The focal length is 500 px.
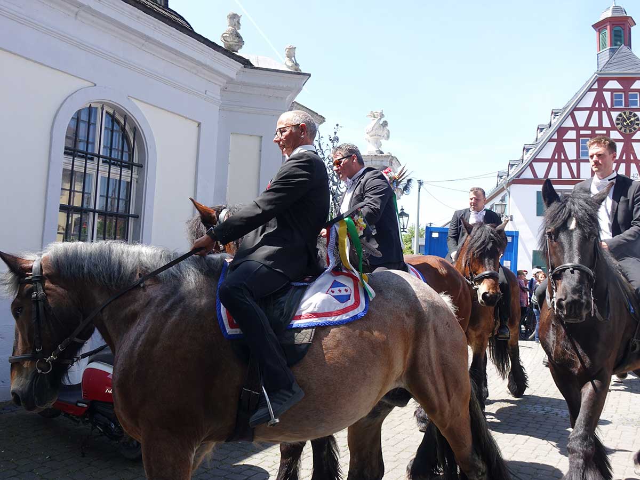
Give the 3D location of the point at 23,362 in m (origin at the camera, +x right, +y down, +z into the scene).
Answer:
(-1.66, 0.69, 2.79)

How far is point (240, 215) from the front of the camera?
2809 mm

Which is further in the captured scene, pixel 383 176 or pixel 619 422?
pixel 619 422

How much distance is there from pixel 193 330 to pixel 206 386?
0.31 metres

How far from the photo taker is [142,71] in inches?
297

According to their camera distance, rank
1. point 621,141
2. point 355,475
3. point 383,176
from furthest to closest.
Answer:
point 621,141
point 383,176
point 355,475

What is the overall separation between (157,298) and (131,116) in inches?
212

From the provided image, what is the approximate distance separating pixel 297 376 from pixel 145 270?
1.10 metres

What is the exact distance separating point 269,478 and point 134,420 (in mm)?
2198

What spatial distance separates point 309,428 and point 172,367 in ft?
2.77

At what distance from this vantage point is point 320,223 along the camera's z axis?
3.09 meters

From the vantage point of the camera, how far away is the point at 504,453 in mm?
5082

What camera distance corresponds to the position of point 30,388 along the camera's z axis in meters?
2.78

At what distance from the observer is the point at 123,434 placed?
468 cm

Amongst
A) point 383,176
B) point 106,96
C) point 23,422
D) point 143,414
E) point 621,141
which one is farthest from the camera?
point 621,141

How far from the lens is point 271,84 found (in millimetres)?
9523

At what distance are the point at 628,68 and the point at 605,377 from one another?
114 feet

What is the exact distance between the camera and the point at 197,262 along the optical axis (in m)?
3.04

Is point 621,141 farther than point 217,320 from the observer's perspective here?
Yes

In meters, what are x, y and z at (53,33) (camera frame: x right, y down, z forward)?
(-3.42, -2.65, 6.39)

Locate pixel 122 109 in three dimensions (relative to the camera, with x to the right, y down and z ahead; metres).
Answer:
(-2.89, -1.92, 7.29)

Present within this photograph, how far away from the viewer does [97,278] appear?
9.53ft

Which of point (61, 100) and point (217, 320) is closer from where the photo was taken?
point (217, 320)
